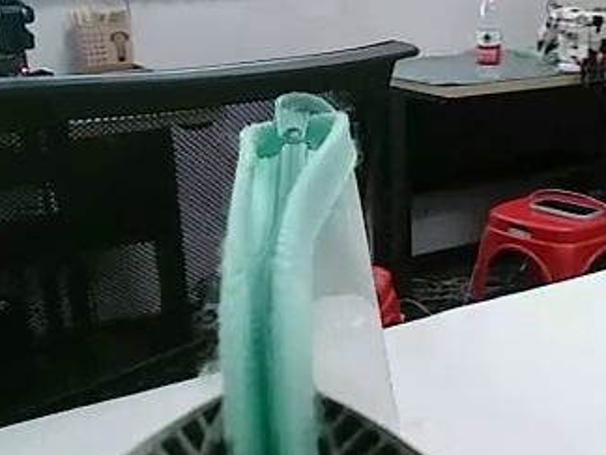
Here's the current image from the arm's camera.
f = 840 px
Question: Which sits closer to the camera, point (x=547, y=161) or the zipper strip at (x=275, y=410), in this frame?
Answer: zipper strip at (x=275, y=410)

